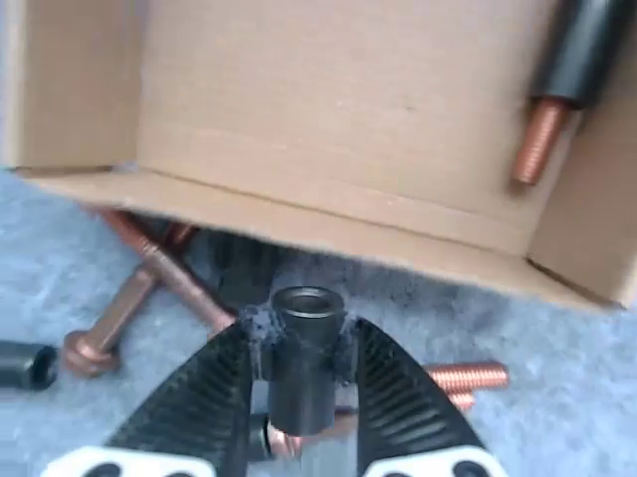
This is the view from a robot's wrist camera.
please estimate depth for the spot at [139, 353]
In millimeters, please.
About 172mm
Out of the spot at [288, 224] and the spot at [529, 313], which one is the farther away?
The spot at [529, 313]
I need the actual distance from the spot at [529, 313] to the spot at [288, 224], not the on-screen one. In millimeters, please.
About 91mm
For this image, determine the depth of the spot at [597, 398]. In millimeters, please.
About 160mm
Please compute the straight-line distance between the spot at [199, 197] and the spot at [597, 398]. In millimeters, please.
About 153mm
Distance from camera: which is greater, the spot at [38, 240] or the spot at [199, 197]?
The spot at [38, 240]
Estimate how far from the lens the spot at [162, 290] is. In millimeters, please.
About 166mm
Any idea how far the spot at [162, 290] is from the spot at [139, 353] in millimeters?
About 27mm
